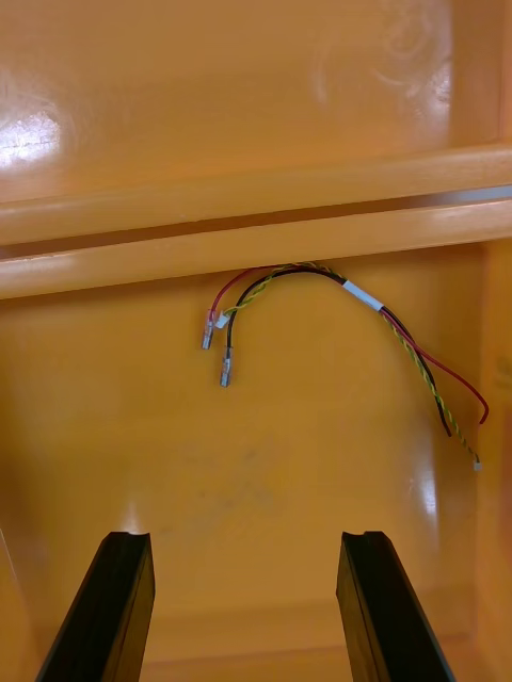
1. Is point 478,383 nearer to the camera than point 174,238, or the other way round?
point 174,238
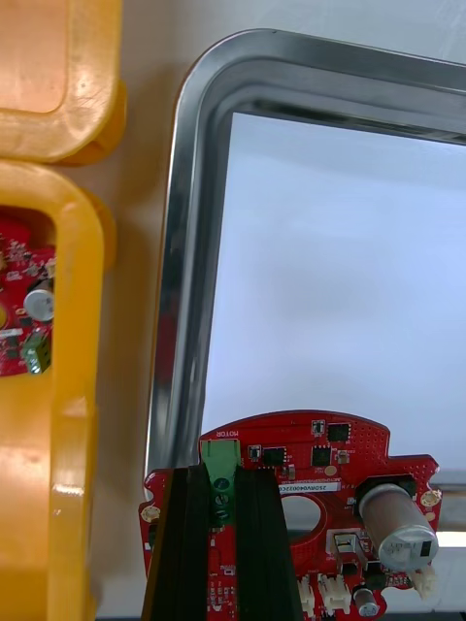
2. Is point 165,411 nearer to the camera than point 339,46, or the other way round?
point 339,46
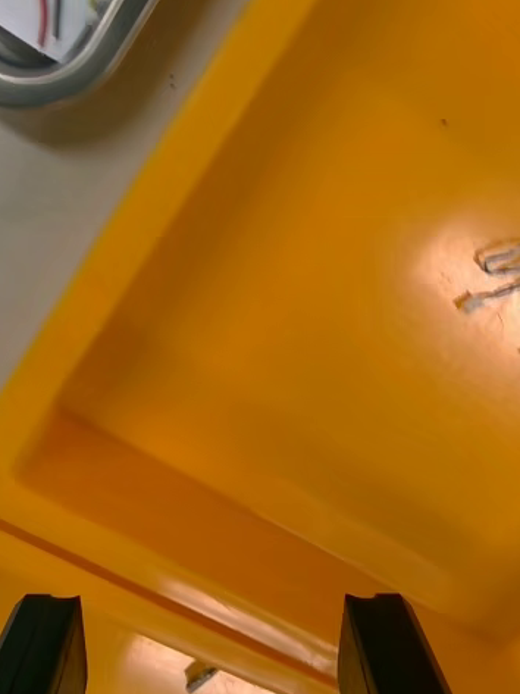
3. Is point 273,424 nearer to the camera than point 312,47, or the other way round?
point 312,47
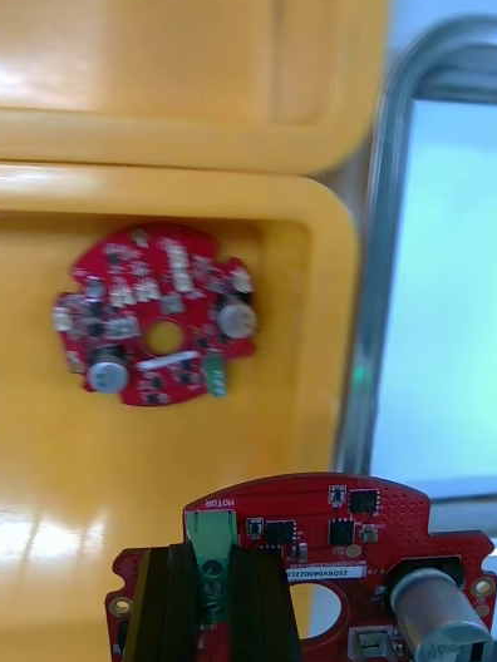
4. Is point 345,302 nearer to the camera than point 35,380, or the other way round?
point 345,302
